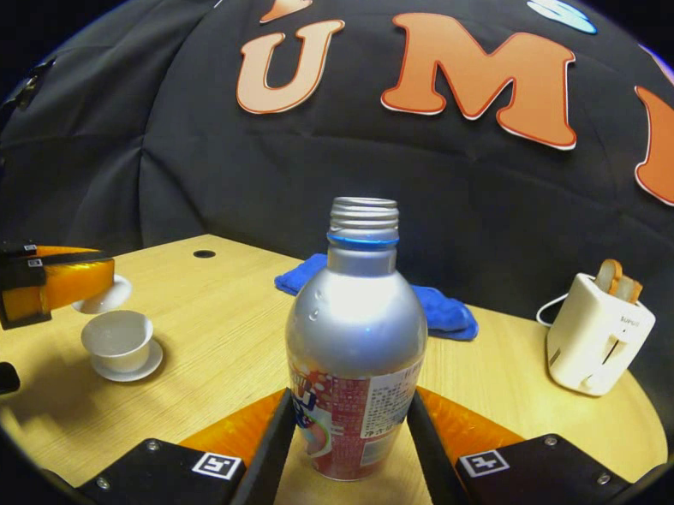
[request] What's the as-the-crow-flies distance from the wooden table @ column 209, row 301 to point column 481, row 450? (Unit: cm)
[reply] 47.1 cm
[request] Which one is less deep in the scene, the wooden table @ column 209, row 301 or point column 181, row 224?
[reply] The wooden table @ column 209, row 301
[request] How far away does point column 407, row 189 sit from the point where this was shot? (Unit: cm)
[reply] 49.6 cm
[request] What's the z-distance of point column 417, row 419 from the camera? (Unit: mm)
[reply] 104 mm
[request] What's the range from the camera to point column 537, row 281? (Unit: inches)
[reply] 17.4 in
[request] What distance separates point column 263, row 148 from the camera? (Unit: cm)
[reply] 60.6 cm
